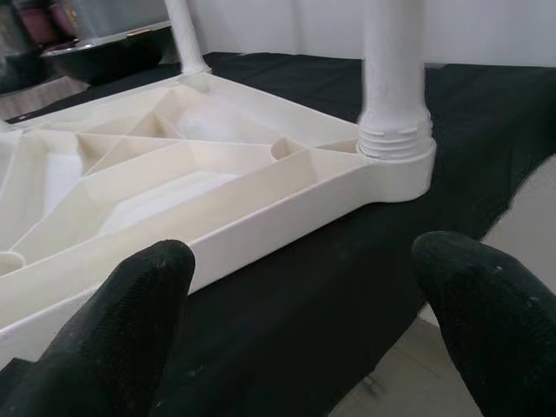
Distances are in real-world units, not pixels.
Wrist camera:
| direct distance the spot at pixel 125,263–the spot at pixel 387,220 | 207 mm |
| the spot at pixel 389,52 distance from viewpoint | 209 mm |
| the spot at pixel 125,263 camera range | 81 mm |
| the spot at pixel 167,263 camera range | 82 mm |
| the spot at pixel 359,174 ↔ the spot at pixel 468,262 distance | 166 mm |
